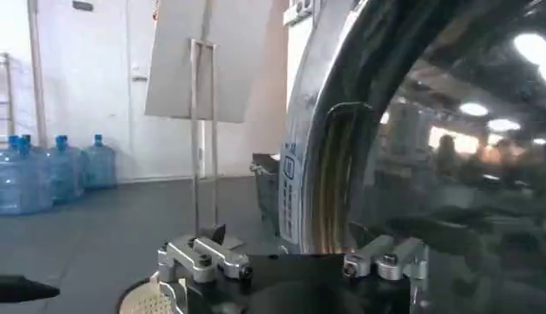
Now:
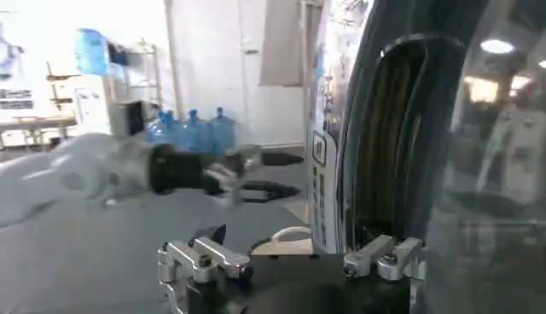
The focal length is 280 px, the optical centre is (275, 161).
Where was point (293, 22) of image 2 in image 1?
[182, 56]
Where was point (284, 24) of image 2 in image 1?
[173, 56]
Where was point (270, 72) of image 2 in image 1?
[156, 101]
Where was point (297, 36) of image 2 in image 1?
[186, 69]
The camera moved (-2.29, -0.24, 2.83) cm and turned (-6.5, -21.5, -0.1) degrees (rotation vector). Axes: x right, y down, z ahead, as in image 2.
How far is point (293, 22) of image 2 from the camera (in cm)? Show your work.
Match in image 1: (182, 56)
Lens distortion: small
Corrected for the turn = (182, 56) rotated by (6.5, 21.5, 0.1) degrees = (289, 24)
Parallax in x = 289 - 293 = -4 px, too small to triangulate
Depth by eye ≈ 131.0 cm
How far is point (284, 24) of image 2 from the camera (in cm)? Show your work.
Match in image 1: (173, 56)
Lens distortion: small
Corrected for the turn = (173, 56) rotated by (6.5, 21.5, 0.1) degrees = (280, 26)
Parallax in x = 280 - 284 = -4 px, too small to triangulate
Depth by eye ≈ 130.0 cm
